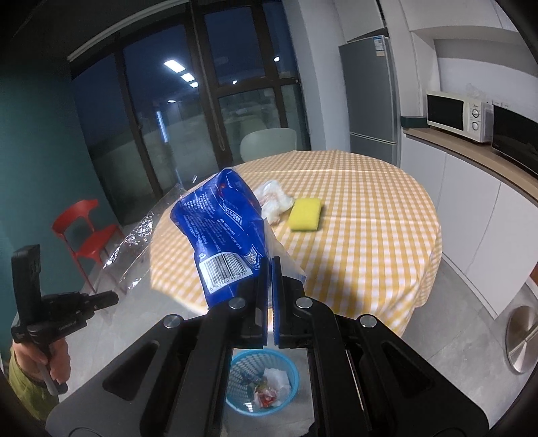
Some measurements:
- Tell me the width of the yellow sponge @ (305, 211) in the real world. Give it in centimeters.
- Looks like 5.9 centimetres.
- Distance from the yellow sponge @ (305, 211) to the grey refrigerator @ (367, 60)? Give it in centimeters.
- I'd say 133.5 centimetres.
